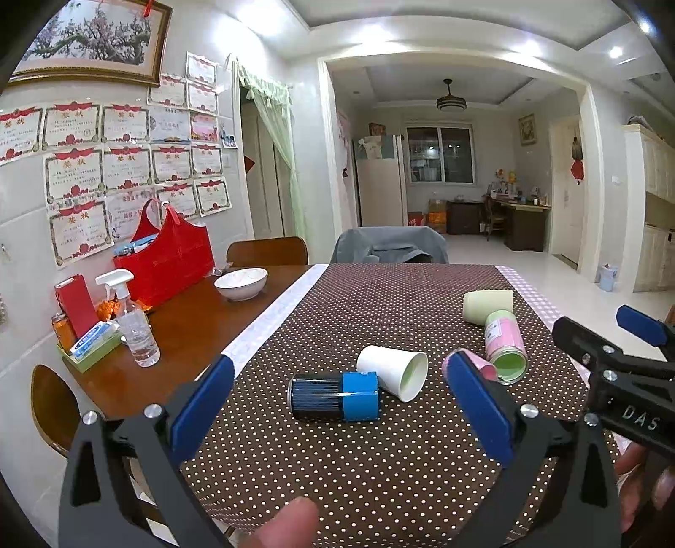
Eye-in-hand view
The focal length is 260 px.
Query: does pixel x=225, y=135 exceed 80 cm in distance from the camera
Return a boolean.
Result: true
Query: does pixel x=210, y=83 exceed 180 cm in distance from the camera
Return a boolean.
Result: false
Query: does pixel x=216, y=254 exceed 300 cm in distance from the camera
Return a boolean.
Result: false
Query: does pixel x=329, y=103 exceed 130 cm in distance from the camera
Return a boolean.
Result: true
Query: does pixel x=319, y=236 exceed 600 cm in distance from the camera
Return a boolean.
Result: false
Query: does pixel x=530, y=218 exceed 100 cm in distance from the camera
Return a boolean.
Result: true
